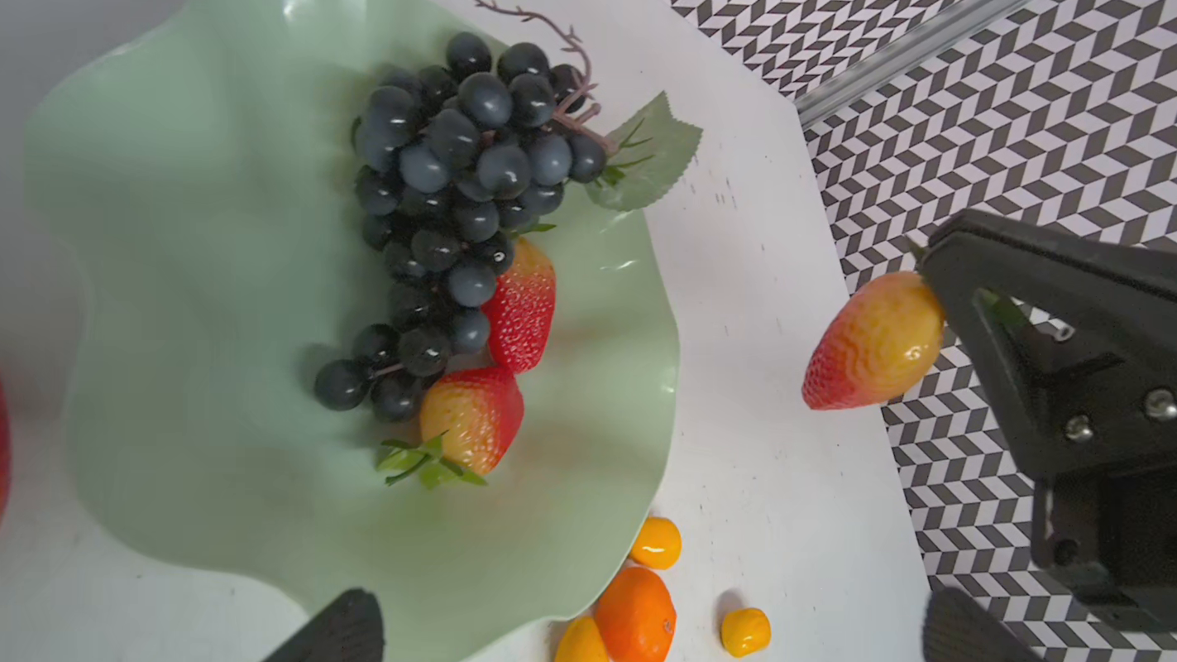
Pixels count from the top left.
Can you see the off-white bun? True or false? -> false
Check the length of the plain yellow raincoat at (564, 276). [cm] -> no plain yellow raincoat in view
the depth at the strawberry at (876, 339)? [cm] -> 17.4
